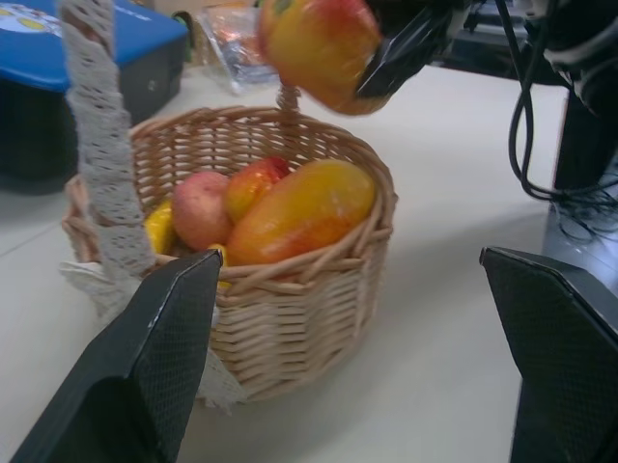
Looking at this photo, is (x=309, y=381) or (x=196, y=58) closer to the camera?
(x=309, y=381)

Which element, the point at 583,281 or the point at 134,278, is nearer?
the point at 583,281

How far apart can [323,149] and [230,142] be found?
0.075 metres

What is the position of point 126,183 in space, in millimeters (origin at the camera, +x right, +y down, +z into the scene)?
(-63, -17, 132)

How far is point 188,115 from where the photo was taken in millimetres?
277

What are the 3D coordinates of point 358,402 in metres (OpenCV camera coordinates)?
(0.030, 0.101, 0.226)

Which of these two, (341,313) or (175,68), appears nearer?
(341,313)

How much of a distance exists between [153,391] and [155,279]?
0.075 feet

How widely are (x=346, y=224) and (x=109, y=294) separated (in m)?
0.113

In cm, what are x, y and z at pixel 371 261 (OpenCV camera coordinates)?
(3.3, 1.5, 20.1)

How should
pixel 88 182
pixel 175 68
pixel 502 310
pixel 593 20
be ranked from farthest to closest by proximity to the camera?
pixel 175 68 → pixel 593 20 → pixel 88 182 → pixel 502 310

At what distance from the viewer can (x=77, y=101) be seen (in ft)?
0.385

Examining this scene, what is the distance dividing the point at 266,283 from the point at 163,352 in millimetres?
97

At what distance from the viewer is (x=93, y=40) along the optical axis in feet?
0.367

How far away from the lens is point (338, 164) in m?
0.218

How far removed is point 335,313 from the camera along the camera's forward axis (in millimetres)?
195

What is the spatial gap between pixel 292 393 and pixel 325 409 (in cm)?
2.2

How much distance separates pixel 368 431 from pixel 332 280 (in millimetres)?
100

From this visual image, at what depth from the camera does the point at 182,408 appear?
7.1 centimetres

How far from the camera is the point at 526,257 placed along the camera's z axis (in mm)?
87

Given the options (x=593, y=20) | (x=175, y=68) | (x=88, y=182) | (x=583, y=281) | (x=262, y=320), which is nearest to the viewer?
(x=583, y=281)

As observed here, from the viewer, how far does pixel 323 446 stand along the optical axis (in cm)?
20.6

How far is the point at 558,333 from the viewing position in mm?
70
